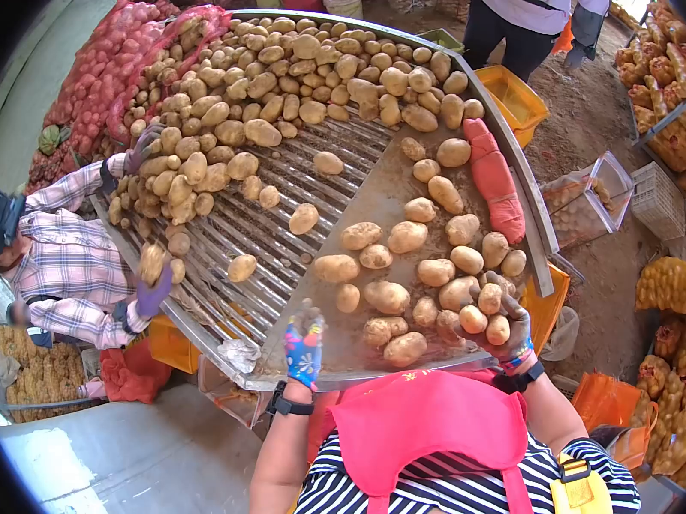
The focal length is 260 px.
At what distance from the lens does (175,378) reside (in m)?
1.426

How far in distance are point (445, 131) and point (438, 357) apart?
20.49 inches

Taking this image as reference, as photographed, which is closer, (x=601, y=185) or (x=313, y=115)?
(x=313, y=115)

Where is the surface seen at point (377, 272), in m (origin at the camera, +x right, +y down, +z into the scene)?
(0.071, 0.032, 0.543)

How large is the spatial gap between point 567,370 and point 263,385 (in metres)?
1.642

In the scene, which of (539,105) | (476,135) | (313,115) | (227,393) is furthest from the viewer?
(227,393)

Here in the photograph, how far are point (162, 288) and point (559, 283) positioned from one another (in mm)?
1008

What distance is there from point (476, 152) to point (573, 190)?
0.639 m

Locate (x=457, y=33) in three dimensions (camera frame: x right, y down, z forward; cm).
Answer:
(97.9, -200.8, 154.2)

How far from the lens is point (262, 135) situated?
575mm

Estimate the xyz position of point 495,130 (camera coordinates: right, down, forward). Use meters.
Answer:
(0.365, -0.310, 0.508)

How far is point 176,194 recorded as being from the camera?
0.539 meters

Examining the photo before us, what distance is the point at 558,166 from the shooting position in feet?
3.896

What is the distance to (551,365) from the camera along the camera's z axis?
3.455 ft

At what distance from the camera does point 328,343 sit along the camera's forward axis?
55.5 cm

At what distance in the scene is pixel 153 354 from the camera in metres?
0.875

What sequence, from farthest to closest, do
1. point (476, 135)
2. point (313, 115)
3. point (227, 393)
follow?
1. point (227, 393)
2. point (313, 115)
3. point (476, 135)

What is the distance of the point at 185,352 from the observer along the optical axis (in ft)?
3.109

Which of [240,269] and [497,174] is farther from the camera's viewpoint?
[240,269]

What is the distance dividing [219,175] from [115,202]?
516mm

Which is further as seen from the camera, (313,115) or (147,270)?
(313,115)

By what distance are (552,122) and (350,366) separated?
1.956 metres

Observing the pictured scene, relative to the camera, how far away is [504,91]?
73.9 centimetres
